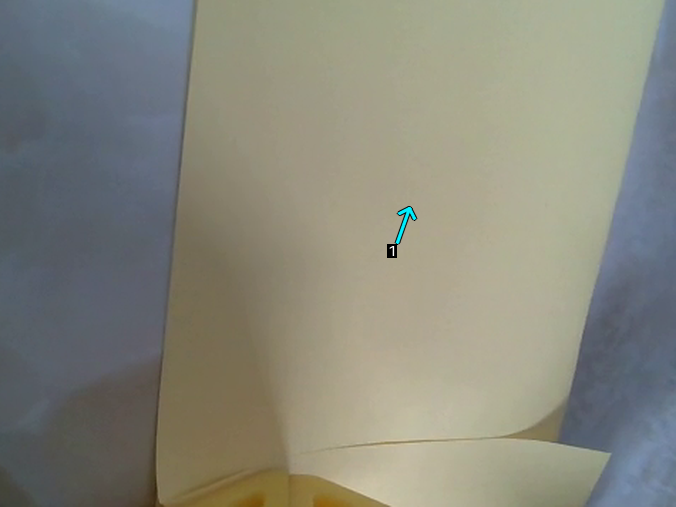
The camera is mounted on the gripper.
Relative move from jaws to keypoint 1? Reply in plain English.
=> Estimate: 19 mm to the right, 45 mm up and 19 mm forward.
